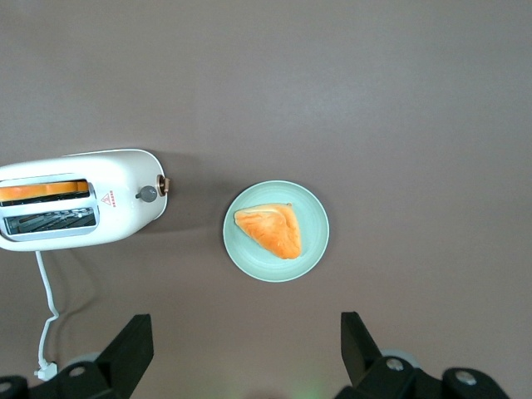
Question: How far should the end effector advance along its axis to be level with the toaster button at (147, 194) (inches)? Digits only.
Answer: 12.2

Question: The toaster button at (147, 194) is the target. How far do I shift sideways and vertically to align (inches)? Digits only. Use signs: + is left and down.
Answer: (6.6, -0.9)

